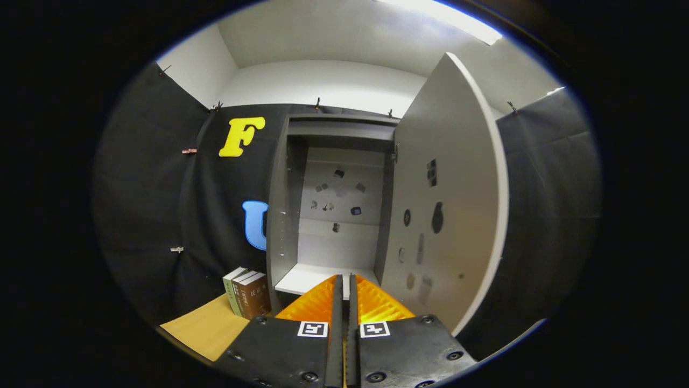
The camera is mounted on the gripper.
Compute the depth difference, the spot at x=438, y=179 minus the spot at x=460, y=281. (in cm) Roughly 9.6 cm farther from the camera.
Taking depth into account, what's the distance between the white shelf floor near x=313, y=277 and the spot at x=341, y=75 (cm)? About 150.0 cm.
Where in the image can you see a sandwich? I can't find the sandwich in this picture.
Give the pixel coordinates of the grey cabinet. x=334, y=216
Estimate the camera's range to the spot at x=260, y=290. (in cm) Estimated at 57.5 cm.
